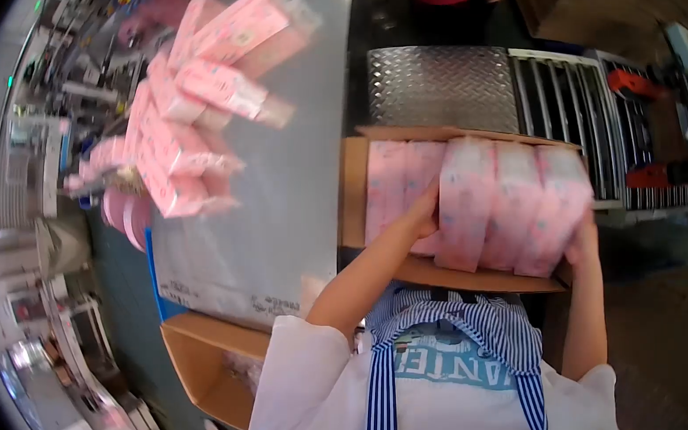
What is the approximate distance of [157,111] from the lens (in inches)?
22.63

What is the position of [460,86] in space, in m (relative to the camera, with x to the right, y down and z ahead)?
(0.368, -0.418, 0.748)

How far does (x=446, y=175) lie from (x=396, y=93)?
53.6cm

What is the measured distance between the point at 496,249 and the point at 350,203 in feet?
1.092

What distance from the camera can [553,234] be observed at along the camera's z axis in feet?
1.213

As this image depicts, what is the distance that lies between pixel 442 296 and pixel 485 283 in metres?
0.105

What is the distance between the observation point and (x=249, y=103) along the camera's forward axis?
0.571 meters

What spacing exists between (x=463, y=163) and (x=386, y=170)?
0.220 m

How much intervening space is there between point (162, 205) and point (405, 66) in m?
0.841

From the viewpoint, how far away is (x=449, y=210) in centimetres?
42.8

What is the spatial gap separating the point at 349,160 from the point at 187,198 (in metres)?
0.420

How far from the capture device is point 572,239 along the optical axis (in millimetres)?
346

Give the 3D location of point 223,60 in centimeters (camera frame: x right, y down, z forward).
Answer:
(-33.9, -41.7, 60.0)

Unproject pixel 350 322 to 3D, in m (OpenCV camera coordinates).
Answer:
(0.007, 0.152, 0.363)

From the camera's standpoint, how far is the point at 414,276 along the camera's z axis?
1.674 ft

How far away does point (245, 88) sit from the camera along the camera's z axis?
52.6 cm

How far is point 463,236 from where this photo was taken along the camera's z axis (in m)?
0.448

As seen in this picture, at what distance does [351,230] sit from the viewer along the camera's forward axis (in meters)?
0.629
